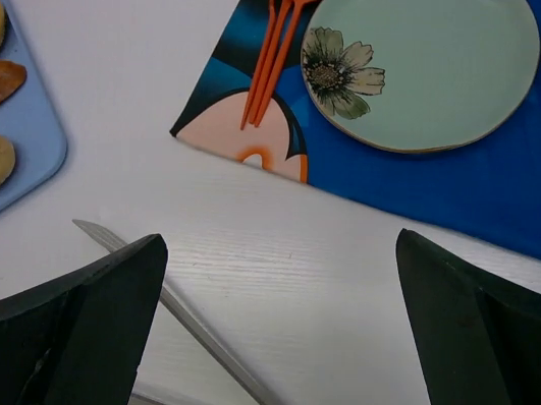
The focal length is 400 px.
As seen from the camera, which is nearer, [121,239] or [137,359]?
[137,359]

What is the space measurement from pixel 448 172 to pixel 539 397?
280 millimetres

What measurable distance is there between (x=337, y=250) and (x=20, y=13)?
19.09 inches

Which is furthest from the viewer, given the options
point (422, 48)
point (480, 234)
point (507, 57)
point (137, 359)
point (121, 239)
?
point (121, 239)

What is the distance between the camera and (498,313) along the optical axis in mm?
76

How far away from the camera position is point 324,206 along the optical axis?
0.340m

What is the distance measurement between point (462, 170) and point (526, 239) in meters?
0.070

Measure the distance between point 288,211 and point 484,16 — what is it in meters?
0.243

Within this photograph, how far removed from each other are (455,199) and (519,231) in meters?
0.051

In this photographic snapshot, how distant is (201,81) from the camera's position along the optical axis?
0.403m

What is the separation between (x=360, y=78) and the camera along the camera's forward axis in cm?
35.5

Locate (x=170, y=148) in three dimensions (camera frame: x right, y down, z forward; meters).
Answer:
(-0.096, -0.053, 0.394)

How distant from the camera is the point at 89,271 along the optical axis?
0.110 m

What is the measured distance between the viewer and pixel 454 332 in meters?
0.096

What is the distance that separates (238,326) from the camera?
0.330m

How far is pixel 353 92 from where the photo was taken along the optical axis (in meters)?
0.352

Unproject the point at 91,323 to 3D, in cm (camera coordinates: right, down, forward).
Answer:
(-4.3, 2.9, 10.0)

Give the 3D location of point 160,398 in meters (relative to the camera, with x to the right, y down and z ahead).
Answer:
(-0.088, 0.157, 0.331)

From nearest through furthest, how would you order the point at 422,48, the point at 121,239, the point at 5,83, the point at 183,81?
the point at 422,48
the point at 121,239
the point at 183,81
the point at 5,83

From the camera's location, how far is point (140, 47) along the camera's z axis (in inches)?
17.31

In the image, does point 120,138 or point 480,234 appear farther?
point 120,138

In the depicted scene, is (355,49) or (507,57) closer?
(507,57)

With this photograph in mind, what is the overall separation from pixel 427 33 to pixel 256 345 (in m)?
0.308
